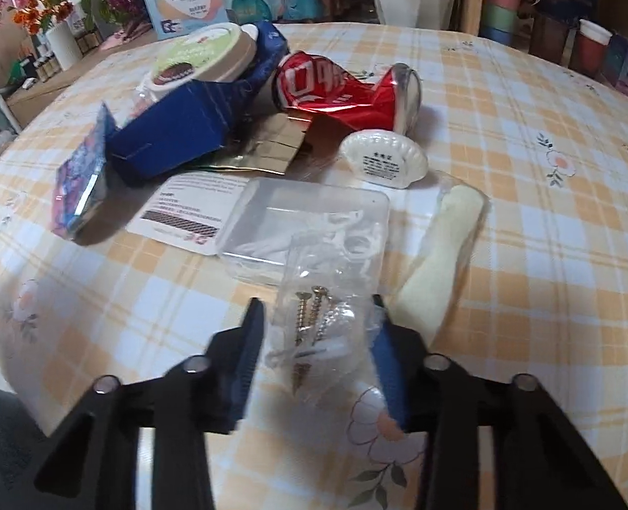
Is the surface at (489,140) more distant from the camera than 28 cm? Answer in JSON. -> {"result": false}
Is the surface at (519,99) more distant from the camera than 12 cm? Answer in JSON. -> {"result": true}
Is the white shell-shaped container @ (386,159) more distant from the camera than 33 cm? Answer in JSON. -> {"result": false}
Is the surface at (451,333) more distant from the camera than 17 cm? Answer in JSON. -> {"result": false}
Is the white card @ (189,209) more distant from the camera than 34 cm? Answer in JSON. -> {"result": false}
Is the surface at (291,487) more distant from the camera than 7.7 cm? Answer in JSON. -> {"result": true}
